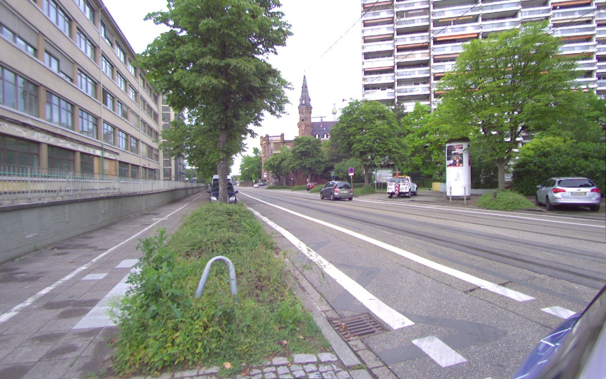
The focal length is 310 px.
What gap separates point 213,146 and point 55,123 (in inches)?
878

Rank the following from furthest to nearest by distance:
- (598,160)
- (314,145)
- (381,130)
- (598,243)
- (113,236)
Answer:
(314,145)
(381,130)
(598,160)
(113,236)
(598,243)

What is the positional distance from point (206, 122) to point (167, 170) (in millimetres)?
62318

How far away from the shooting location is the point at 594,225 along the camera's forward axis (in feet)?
30.8

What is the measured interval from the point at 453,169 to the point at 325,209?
10.9 m

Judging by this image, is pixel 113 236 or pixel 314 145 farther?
pixel 314 145

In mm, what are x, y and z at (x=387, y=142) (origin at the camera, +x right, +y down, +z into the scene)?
(9595, -4519, 33949)

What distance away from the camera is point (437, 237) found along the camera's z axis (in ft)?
25.5

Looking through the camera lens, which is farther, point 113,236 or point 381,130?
point 381,130

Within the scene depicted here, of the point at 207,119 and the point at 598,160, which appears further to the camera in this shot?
the point at 598,160

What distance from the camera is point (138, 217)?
13493 mm

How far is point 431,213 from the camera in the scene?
43.6 ft

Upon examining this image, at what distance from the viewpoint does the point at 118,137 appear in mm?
46063

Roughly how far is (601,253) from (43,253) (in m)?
10.7

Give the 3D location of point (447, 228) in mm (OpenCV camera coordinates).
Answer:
(4054, 1115, 8578)

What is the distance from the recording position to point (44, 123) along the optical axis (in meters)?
23.8

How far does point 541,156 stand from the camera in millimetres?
21872

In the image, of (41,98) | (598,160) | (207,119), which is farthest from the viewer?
(41,98)

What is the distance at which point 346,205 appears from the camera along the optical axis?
19.2m

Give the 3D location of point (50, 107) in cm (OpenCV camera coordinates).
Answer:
(-1998, -608, 2517)

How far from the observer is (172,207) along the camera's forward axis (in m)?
18.8

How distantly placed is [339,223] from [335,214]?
10.6ft

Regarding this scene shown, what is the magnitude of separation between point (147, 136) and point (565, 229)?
204 feet
